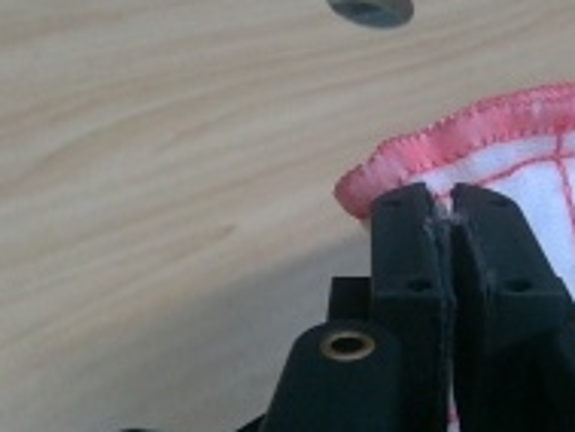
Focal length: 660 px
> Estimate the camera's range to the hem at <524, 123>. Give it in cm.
approximately 11.3 cm
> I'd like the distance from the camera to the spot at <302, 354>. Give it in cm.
approximately 7.1 cm
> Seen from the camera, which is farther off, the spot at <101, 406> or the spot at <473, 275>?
the spot at <101, 406>
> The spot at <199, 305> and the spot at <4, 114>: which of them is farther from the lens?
the spot at <4, 114>
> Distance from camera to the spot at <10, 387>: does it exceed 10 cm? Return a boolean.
true
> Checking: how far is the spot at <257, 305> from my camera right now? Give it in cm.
approximately 23.4 cm
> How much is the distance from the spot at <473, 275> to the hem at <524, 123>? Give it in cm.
approximately 4.4 cm
